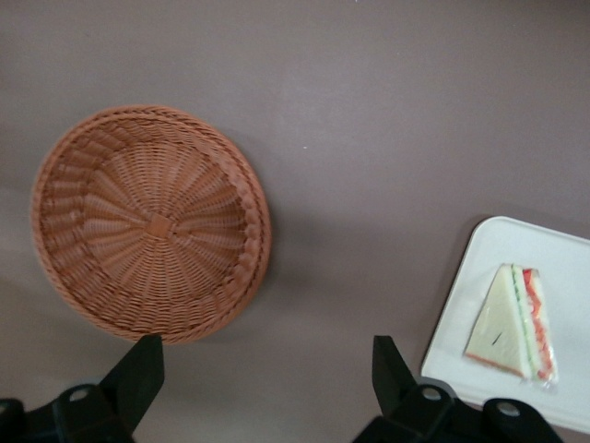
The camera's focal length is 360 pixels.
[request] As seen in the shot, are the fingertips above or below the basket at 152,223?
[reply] below
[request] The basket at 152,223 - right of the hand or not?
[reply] no
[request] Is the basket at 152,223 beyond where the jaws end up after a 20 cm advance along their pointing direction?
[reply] yes
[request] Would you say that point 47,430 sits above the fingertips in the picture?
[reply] no
